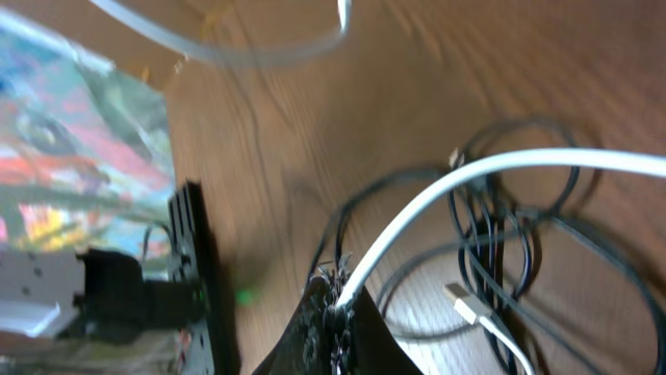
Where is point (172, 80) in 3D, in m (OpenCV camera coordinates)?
(-0.363, -0.242, 0.772)

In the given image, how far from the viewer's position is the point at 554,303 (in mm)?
227

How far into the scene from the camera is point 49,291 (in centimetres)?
30.1

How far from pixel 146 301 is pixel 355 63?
35.9cm

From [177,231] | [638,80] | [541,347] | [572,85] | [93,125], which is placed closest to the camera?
[541,347]

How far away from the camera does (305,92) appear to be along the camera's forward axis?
0.46 m

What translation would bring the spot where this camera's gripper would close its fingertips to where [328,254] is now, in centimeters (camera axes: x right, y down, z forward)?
(-0.2, 3.8, 26.2)

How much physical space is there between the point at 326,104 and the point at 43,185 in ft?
2.98

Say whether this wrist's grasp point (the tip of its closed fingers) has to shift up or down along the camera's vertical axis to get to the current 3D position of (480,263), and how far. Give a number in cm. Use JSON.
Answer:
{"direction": "down", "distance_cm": 2.5}

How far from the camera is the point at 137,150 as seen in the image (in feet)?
3.02

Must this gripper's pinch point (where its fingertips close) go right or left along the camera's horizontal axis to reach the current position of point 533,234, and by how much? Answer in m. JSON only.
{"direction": "right", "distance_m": 0.149}

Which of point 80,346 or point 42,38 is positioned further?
point 42,38

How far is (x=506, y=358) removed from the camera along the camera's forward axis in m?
0.08

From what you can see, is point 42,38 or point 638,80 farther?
point 42,38

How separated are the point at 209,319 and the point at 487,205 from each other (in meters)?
0.34

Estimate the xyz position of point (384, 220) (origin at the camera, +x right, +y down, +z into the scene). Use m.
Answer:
(0.053, 0.033, 0.326)

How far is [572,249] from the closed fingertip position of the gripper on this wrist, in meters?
0.21

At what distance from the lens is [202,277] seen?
1.459 feet

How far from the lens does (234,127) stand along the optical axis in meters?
0.54

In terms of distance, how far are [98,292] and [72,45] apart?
23.70 inches

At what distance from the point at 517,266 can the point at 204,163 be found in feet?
1.61

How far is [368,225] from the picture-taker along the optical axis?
33.5 centimetres

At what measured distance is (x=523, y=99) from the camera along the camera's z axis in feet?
0.91

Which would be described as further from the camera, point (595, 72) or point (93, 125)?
point (93, 125)

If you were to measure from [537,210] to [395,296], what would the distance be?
0.13m

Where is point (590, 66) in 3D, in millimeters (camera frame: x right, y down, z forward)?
(197, -90, 252)

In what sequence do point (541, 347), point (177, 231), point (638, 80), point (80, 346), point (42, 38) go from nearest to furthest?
point (541, 347)
point (638, 80)
point (80, 346)
point (177, 231)
point (42, 38)
